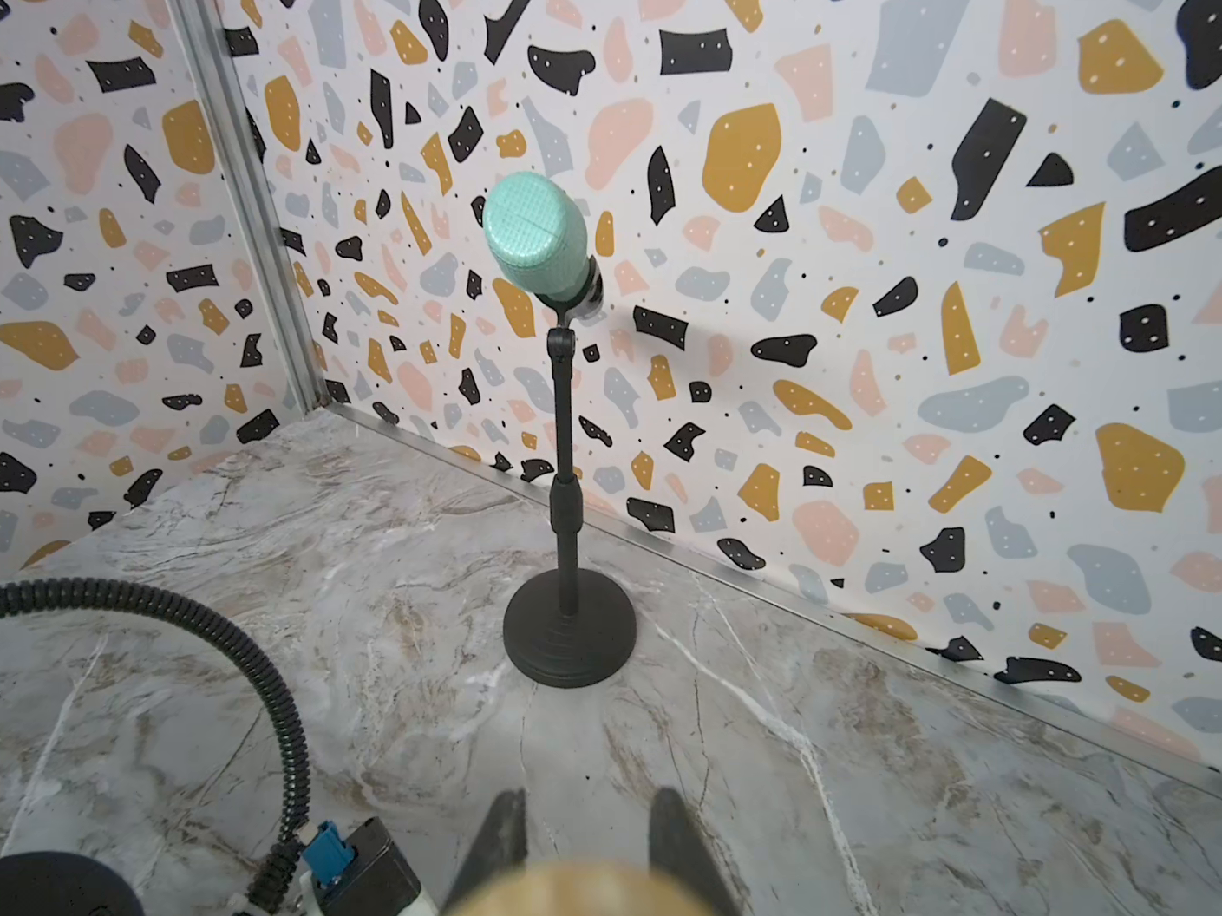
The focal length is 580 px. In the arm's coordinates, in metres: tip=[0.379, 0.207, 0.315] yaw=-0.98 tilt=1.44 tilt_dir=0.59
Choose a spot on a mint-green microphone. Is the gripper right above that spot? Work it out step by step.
Mint-green microphone: at (569, 620)
Where the gripper would land: below the image
Offset right in the image ~ -0.016 m
Offset up in the image ~ 0.299 m
Image right, in the arm's axes = (cos(yaw), sin(yaw)) = (cos(-0.98), sin(-0.98)) = (0.557, -0.830)
Image up, in the arm's axes = (-sin(yaw), cos(yaw)) = (0.830, 0.557)
Move = offset right * image right + offset up * image up = -0.016 * (0.557, -0.830) + 0.299 * (0.830, 0.557) = (0.239, 0.180) m
New position = tip + move = (0.379, 0.207) + (0.239, 0.180) = (0.618, 0.387) m
Length of the move = sqrt(0.239**2 + 0.180**2) = 0.299 m
Lined up (within 0.02 m)? 0.299 >= 0.02, so no
